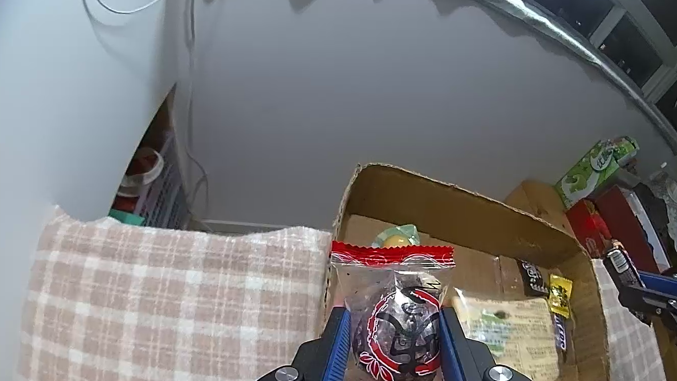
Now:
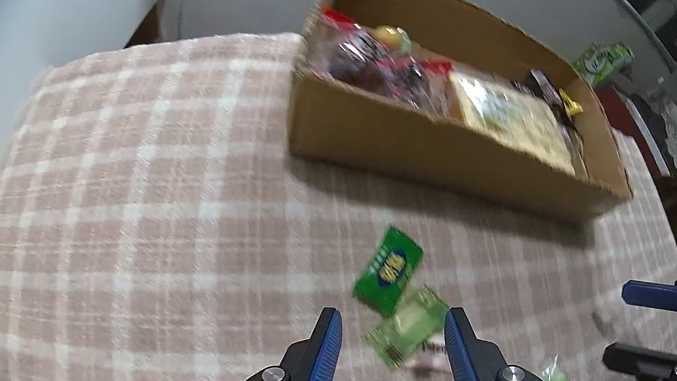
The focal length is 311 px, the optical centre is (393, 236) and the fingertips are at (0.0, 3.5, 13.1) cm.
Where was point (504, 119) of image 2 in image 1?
[500, 346]
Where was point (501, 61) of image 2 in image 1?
[505, 243]
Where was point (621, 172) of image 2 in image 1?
[605, 364]
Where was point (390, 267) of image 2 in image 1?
out of view
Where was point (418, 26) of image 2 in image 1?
[427, 217]
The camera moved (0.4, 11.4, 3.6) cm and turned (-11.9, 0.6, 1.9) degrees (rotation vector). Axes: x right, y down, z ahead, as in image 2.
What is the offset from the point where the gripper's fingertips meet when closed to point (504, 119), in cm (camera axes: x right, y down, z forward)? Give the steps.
Match in image 1: (500, 346)
Lens distortion: too large to triangulate
Depth ≈ 19.3 cm
Right of the camera ≈ 7.6 cm
Down from the camera ≈ -8.1 cm
Offset = (right, down, depth) - fingertips = (7.6, -8.1, 19.3) - (0.0, 3.5, 13.1) = (7.6, -11.6, 6.2) cm
Between the fingers? no
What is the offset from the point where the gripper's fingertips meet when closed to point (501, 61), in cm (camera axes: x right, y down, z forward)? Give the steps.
Match in image 1: (505, 243)
Lens distortion: too large to triangulate
Depth ≈ 25.7 cm
Right of the camera ≈ 10.6 cm
Down from the camera ≈ -17.2 cm
Offset = (right, down, depth) - fingertips = (10.6, -17.2, 25.7) - (0.0, 3.5, 13.1) = (10.6, -20.7, 12.6) cm
Between the fingers? no
